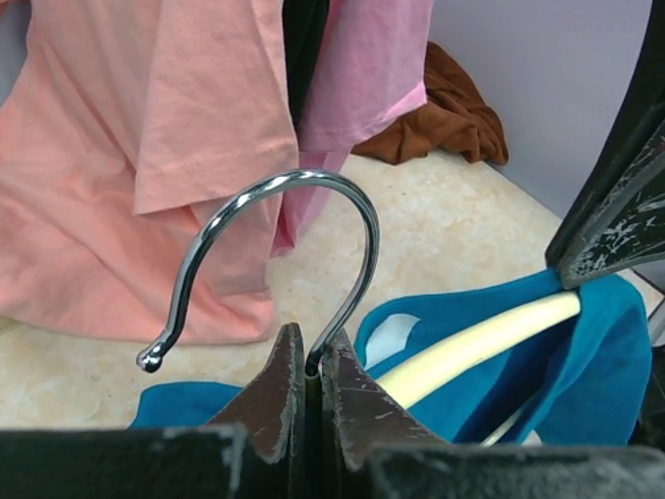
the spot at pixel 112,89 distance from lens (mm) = 468
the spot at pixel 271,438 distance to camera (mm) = 72
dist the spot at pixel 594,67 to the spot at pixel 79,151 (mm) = 660
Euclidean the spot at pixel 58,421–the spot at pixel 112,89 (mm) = 311
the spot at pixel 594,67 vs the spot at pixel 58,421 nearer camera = spot at pixel 58,421
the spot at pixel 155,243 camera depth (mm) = 532
